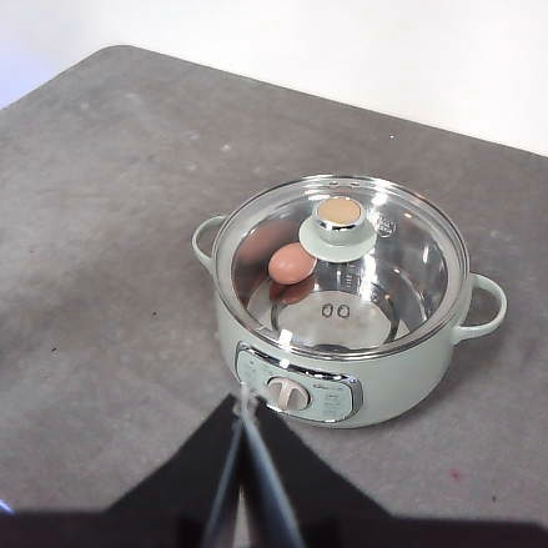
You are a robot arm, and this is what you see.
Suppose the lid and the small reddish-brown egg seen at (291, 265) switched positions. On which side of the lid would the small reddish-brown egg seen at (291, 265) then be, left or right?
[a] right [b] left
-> [a]
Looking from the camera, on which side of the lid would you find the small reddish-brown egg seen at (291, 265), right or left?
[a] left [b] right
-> [a]
